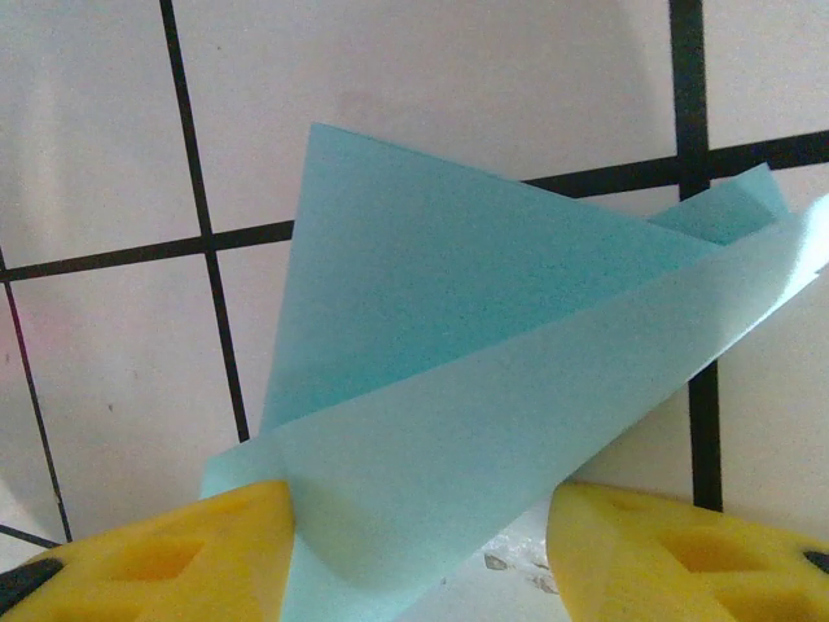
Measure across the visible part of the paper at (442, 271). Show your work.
Actual span ≈ 7.5 cm
Opposite edges: (326, 127), (591, 455)
Span in pixels = √((591 - 326)² + (455 - 127)²) = 422 px
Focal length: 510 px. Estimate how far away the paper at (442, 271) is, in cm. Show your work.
Depth = focal length · actual span / span in pixels = 510 · 7.5 / 422 = 9.1 cm
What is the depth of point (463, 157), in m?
0.087
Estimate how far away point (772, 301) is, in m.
0.068
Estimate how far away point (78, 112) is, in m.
0.133
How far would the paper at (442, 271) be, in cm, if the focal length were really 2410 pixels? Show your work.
Depth = focal length · actual span / span in pixels = 2410 · 7.5 / 422 = 42.8 cm
